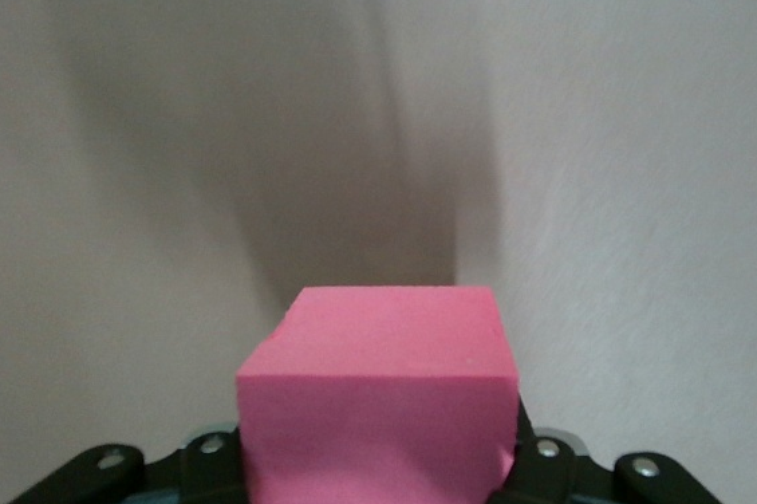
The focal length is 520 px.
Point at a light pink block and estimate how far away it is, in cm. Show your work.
Position in the image: (379, 394)
Edge pixels: (239, 410), (517, 410)
Size in the image = 517 - 239 = 278 px
Physical size ≈ 5.8 cm
Distance from the camera = focal length · physical size / size in the image = 520 · 5.8 / 278 = 10.8 cm
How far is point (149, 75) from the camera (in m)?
0.184
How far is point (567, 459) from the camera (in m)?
0.110
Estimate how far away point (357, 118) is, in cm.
18.4
